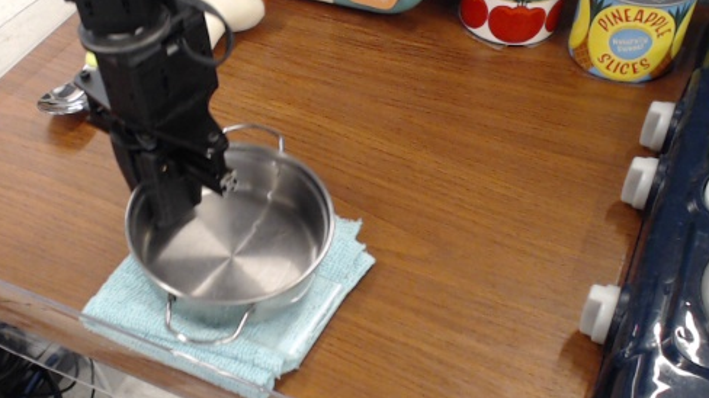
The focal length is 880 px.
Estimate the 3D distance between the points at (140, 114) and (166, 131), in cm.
1.5
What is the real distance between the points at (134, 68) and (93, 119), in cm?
8.0
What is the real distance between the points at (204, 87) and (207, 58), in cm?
1.4
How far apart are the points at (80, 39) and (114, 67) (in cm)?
1.9
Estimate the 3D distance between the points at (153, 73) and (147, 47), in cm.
1.3
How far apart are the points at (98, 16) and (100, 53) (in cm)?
1.5
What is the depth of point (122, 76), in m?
0.387
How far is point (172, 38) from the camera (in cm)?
39.0
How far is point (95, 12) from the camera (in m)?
0.369
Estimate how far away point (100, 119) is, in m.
0.444
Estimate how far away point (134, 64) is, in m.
0.379
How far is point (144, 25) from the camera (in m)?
0.372
